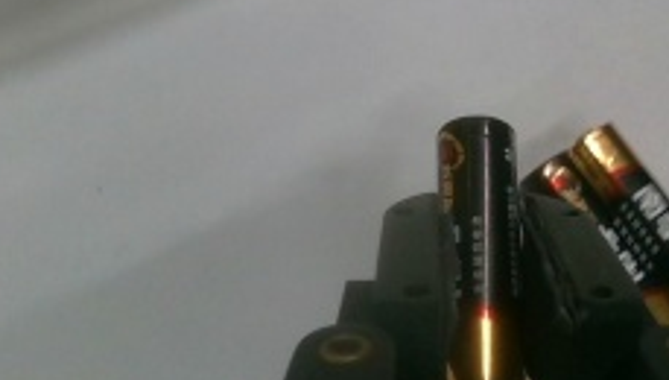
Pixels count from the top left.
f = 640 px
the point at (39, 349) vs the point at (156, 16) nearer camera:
the point at (39, 349)
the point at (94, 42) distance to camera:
14.8 cm
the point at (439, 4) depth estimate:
16.4 cm
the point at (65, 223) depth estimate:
13.2 cm
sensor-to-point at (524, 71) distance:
15.9 cm
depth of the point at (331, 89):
15.0 cm
